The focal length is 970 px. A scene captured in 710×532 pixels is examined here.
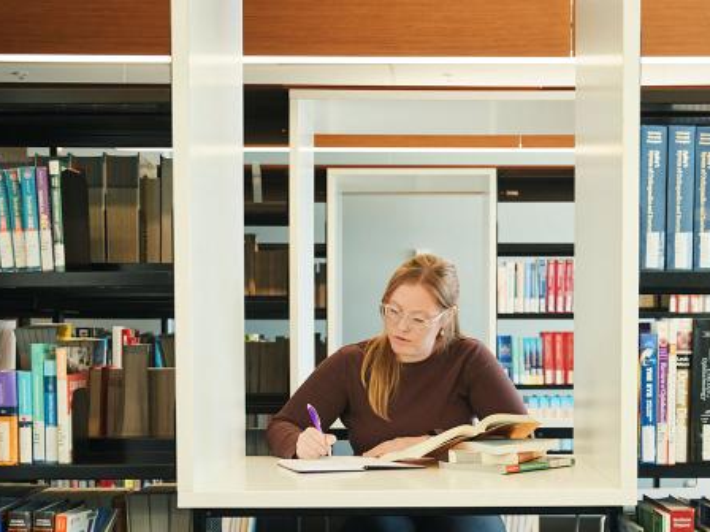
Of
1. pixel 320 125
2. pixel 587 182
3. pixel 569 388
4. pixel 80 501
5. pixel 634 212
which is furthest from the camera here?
pixel 569 388

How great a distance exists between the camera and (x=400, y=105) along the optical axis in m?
3.15

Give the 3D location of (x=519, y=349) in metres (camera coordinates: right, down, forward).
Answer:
(0.98, 0.50, 5.75)

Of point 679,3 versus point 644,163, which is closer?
point 644,163

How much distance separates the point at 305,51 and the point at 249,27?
19 cm

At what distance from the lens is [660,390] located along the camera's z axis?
179 cm

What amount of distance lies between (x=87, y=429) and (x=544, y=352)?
4.10 m

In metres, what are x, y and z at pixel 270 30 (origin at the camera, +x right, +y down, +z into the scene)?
(-0.25, -0.71, 2.92)

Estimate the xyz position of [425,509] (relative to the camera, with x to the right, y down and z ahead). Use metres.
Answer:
(0.11, 0.39, 1.54)

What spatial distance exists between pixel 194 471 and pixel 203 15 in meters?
0.75

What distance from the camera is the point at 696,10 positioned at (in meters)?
2.83

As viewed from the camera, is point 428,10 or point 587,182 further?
point 428,10

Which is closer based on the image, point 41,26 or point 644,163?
point 644,163

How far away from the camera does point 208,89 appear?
1.67m

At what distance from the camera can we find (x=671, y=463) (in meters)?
1.79

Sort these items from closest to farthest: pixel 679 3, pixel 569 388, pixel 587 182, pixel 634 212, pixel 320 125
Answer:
pixel 634 212 < pixel 587 182 < pixel 679 3 < pixel 320 125 < pixel 569 388

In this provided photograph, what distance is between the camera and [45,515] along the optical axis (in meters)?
2.01

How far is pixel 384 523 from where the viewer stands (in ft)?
6.52

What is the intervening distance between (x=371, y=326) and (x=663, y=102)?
16.4 ft

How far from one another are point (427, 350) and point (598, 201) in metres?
0.80

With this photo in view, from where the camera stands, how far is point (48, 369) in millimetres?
1943

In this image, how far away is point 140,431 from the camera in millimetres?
2028

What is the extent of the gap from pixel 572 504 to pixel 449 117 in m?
2.15
